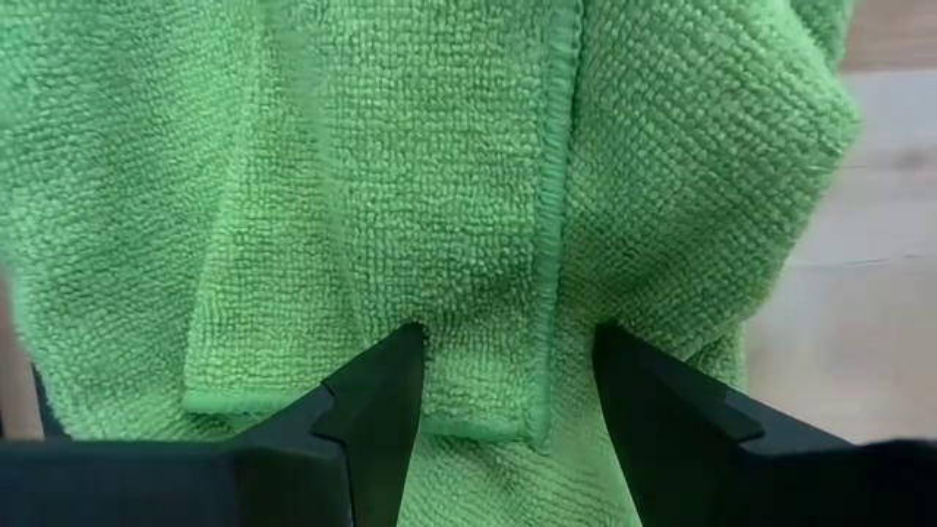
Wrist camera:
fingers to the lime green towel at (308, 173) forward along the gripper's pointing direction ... 1.4 cm
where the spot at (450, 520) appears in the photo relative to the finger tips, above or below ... Below
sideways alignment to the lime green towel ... Left: 4.8 cm
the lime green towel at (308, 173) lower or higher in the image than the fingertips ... Higher
